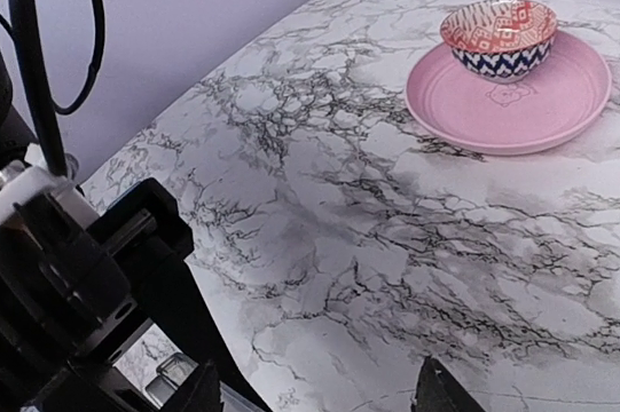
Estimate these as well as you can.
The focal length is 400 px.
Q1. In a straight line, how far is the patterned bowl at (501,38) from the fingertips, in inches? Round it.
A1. 16 in

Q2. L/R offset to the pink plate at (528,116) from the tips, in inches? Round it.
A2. Right: 7 in

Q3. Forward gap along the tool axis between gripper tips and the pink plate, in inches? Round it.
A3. 10 in

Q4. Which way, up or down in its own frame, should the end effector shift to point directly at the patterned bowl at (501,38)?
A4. Up

